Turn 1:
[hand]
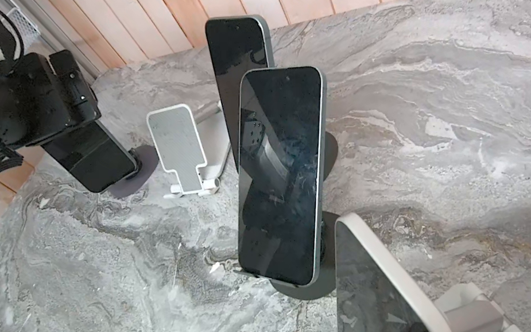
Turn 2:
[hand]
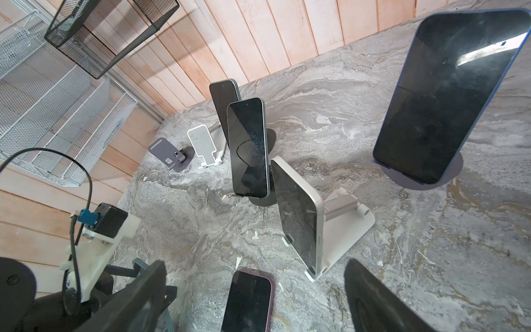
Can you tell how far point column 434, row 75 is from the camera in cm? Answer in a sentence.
Judging by eye, point column 434, row 75 is 19.1 cm from the camera.

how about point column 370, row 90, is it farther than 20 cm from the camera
Yes

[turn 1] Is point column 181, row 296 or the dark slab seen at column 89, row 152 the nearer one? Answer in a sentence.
For point column 181, row 296 versus the dark slab seen at column 89, row 152, closer to the camera is point column 181, row 296.

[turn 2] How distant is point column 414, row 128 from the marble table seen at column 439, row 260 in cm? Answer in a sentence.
The distance of the marble table seen at column 439, row 260 from point column 414, row 128 is about 13.4 cm.

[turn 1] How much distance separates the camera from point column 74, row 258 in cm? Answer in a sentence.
In camera coordinates, point column 74, row 258 has a depth of 51.3 cm.

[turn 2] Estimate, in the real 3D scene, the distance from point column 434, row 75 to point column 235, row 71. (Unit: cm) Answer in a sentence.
Point column 434, row 75 and point column 235, row 71 sit about 53.0 cm from each other.

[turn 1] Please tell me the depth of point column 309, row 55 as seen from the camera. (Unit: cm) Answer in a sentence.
Point column 309, row 55 lies at roughly 52.7 cm from the camera.

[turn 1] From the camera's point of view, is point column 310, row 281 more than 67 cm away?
No

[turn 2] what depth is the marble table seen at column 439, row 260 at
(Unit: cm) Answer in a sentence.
In camera coordinates, the marble table seen at column 439, row 260 has a depth of 22.0 cm.

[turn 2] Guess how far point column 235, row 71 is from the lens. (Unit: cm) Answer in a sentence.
Point column 235, row 71 appears at a camera distance of 60.6 cm.

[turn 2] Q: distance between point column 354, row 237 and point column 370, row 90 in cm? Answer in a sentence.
The actual distance between point column 354, row 237 and point column 370, row 90 is close to 26.1 cm.

